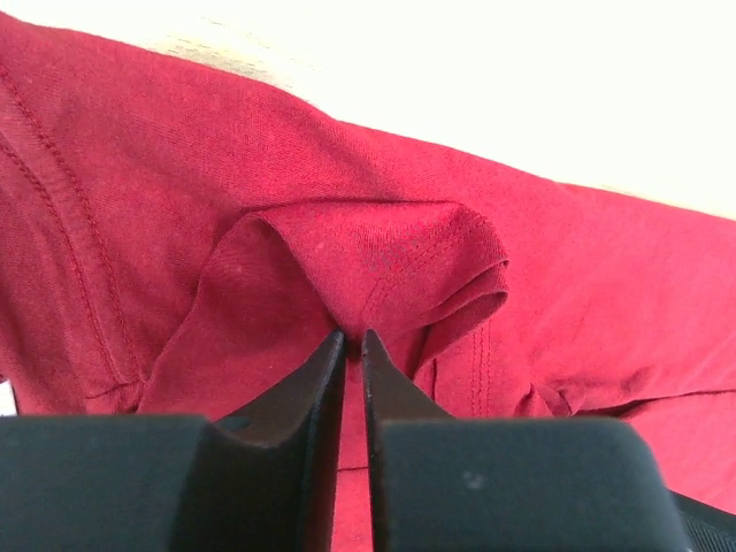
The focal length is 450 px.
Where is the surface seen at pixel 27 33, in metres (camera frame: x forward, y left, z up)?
(0.104, 0.080, 0.058)

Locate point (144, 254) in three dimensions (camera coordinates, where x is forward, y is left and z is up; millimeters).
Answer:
(132, 67, 8)

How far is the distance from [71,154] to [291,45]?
2.77 inches

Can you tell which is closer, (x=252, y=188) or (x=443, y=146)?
(x=252, y=188)

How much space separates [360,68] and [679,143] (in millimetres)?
174

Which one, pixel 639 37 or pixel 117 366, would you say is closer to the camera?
pixel 117 366

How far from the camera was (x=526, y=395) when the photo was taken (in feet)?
0.678

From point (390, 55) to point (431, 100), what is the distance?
0.022m

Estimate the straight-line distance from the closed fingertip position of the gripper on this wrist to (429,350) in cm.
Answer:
3.7

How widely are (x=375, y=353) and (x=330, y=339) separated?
0.060ft

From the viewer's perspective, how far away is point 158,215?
0.130 metres

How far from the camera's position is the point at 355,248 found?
145 millimetres

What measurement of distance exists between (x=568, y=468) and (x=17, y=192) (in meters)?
0.139

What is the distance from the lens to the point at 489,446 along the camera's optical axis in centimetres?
3.2

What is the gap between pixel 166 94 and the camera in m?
0.117

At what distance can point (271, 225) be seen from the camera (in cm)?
13.3

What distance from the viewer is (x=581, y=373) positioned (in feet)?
0.781

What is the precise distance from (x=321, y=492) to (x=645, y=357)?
251 millimetres

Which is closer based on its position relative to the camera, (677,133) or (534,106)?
(534,106)

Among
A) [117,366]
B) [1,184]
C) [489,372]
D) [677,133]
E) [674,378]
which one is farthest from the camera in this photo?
[674,378]

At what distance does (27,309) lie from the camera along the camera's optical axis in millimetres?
126

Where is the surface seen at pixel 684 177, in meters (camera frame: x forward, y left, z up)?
(0.232, -0.164, 0.054)

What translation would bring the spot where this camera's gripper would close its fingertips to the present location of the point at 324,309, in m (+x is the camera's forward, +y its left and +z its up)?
(0.004, 0.009, 0.009)

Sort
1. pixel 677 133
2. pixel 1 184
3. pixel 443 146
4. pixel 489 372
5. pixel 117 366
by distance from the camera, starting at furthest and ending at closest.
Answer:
pixel 677 133 → pixel 489 372 → pixel 443 146 → pixel 117 366 → pixel 1 184

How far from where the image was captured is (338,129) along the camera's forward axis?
140 mm

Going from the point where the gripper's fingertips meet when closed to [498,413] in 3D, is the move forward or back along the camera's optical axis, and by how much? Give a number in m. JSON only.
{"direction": "forward", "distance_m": 0.050}

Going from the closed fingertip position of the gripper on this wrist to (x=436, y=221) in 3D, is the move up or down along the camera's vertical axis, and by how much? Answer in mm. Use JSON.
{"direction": "up", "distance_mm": 40}
